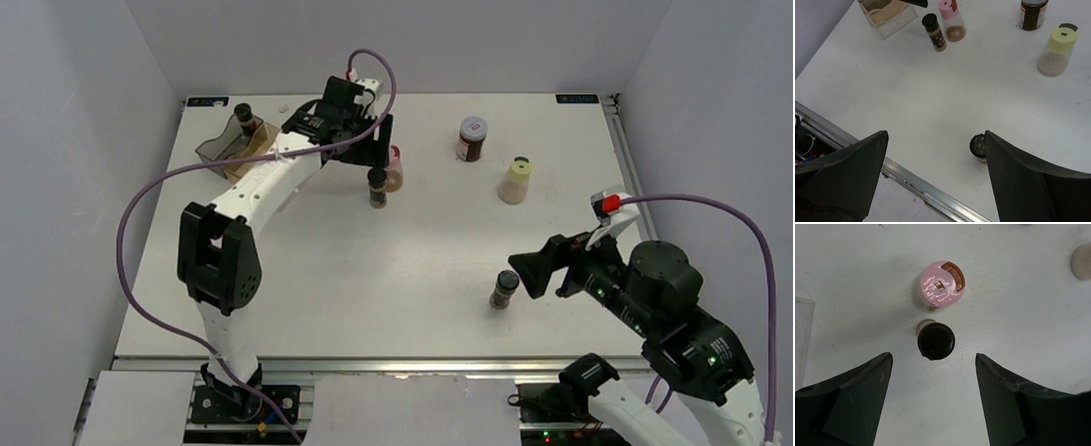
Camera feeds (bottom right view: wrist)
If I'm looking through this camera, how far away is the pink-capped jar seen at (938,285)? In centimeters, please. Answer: 18.5
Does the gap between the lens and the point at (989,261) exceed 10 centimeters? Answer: Yes.
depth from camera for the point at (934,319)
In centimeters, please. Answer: 29.7
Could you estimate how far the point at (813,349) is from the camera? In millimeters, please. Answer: 276
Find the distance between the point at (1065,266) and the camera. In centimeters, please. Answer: 31.8
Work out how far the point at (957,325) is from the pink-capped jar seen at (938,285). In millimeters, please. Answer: 127
